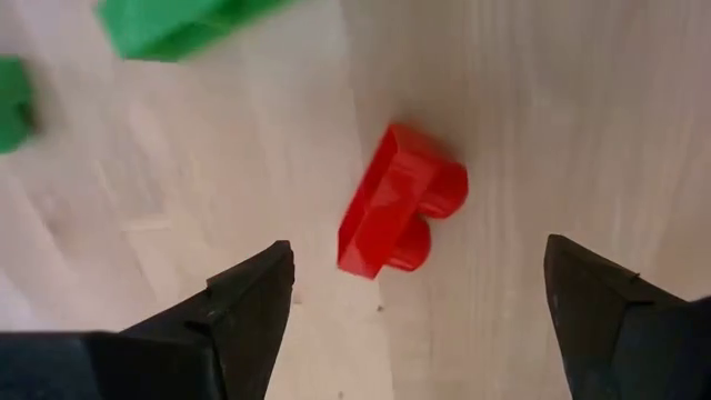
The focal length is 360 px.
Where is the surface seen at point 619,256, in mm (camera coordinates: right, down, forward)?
(136, 27, 186)

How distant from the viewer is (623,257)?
186 mm

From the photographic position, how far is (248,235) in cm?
20.3

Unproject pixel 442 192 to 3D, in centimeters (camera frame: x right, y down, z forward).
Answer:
(3.7, -0.5, 15.7)

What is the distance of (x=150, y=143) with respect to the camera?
183mm

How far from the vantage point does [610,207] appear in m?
0.17

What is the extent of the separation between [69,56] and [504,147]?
0.21 m

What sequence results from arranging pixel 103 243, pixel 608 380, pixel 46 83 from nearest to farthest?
pixel 608 380 < pixel 46 83 < pixel 103 243

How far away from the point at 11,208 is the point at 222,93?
155 millimetres

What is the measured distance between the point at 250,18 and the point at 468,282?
17.1cm

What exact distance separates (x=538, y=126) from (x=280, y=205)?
0.13 metres

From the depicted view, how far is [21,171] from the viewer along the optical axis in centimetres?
19.7

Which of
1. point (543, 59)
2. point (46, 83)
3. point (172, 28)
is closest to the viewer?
point (172, 28)

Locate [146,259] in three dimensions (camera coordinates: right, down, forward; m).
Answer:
(-0.129, 0.034, 0.217)

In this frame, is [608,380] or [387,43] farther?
[387,43]

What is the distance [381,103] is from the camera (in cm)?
16.4

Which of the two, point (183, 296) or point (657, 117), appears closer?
point (657, 117)

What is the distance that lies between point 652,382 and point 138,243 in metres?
0.24

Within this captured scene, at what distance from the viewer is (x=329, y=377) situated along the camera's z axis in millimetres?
248

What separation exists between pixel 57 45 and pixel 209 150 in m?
0.08

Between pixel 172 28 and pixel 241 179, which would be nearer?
pixel 172 28

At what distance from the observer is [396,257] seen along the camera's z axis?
17.1 cm

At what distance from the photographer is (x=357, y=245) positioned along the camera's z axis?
16.3cm
